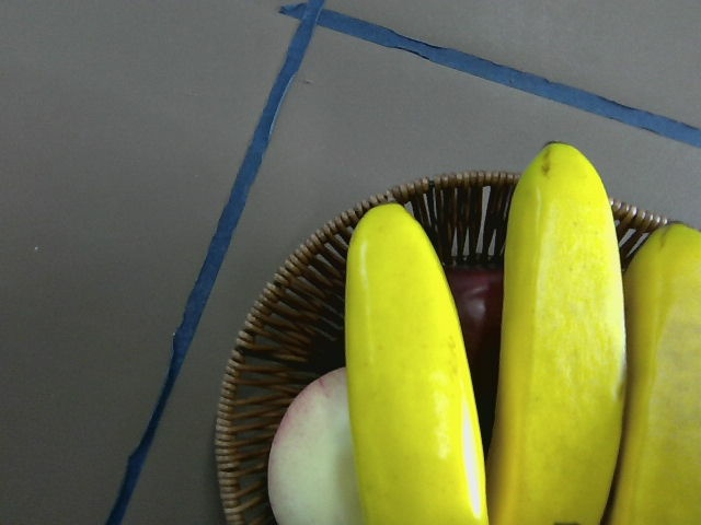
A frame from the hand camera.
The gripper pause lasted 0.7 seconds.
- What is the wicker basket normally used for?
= Holding or carrying things
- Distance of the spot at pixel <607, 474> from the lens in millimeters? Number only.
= 155
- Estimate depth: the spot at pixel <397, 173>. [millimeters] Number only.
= 270
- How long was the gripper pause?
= The gripper pause lasted 0.7 seconds.
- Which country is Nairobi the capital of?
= Nairobi is the capital of Kenya.
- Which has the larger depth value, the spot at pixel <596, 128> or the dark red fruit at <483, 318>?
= spot at pixel <596, 128>
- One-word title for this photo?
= Fruit
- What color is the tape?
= The tape is blue.
